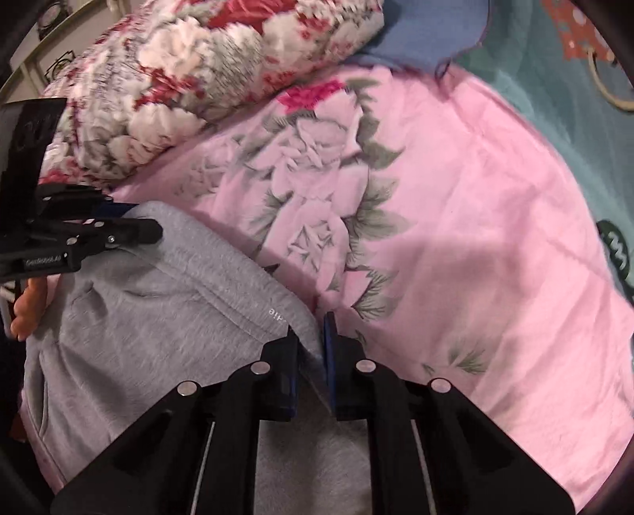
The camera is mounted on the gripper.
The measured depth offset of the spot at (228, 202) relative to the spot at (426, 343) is 46 mm.
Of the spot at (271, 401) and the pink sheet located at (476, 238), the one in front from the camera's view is the spot at (271, 401).
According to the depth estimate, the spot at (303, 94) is 187 mm from the camera.
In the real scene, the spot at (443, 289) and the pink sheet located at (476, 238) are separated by 40 mm, point to point.
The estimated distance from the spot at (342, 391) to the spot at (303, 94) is 227 mm.
